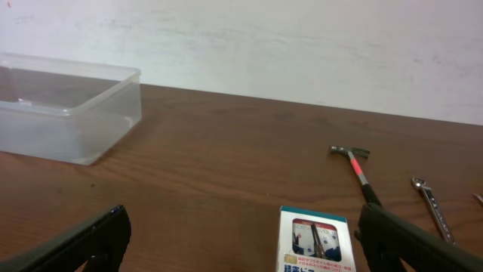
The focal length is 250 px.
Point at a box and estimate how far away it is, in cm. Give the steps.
Pixel: (307, 226)
Opposite edges: (278, 239), (349, 239)
Size in pixels = 349 - 278 = 71 px
Physical size ≈ 7.7 cm
Depth = focal length × physical size / size in pixels = 250 × 7.7 / 71 = 27.1 cm
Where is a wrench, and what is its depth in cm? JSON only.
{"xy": [418, 182], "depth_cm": 37.2}
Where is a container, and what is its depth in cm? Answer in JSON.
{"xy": [71, 100], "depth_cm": 50.4}
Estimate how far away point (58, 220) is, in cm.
28.2
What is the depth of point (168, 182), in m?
0.35
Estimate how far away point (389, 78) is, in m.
0.54
